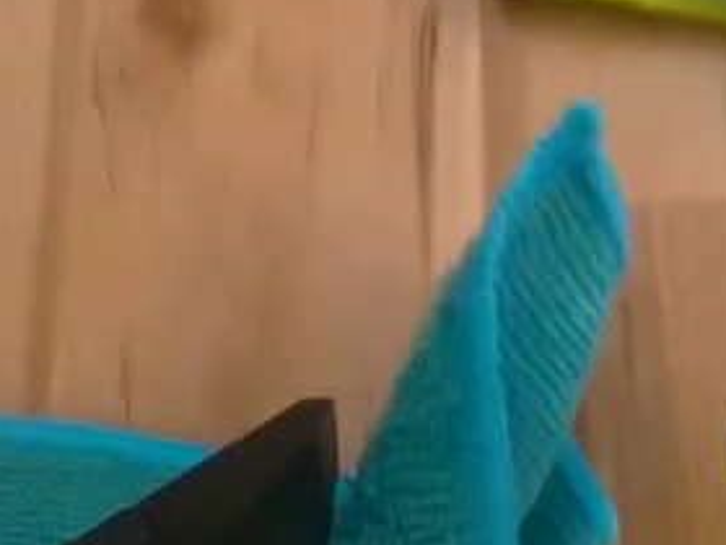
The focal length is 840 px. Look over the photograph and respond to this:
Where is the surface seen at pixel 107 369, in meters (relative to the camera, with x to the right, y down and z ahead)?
(-0.049, 0.019, 0.168)

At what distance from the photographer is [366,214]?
15.7 cm

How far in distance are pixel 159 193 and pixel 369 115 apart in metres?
0.046

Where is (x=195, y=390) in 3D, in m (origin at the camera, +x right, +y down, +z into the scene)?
(-0.031, 0.022, 0.160)

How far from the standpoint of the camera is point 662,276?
13.6cm

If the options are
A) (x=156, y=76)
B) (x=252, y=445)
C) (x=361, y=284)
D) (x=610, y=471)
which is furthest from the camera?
(x=156, y=76)

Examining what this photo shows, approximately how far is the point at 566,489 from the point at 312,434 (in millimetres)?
56

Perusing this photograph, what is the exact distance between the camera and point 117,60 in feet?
0.610

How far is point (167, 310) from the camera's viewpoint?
0.548 feet

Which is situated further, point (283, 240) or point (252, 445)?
point (283, 240)

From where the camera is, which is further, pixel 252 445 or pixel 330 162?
pixel 330 162

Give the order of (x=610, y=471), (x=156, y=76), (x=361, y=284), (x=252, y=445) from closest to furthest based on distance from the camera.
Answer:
(x=252, y=445) < (x=610, y=471) < (x=361, y=284) < (x=156, y=76)

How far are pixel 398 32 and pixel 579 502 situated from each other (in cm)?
9.4

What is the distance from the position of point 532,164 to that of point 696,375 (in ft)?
0.144

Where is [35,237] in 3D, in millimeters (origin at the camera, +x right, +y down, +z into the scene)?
(-67, -7, 182)

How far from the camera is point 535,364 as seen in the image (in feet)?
0.430

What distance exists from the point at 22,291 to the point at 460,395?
0.099m

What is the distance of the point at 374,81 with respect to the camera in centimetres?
16.4

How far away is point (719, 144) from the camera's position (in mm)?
138

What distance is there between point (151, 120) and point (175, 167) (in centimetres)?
1.3

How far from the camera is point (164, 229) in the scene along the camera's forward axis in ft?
0.563

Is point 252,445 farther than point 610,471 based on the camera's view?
No

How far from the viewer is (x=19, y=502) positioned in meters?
0.163
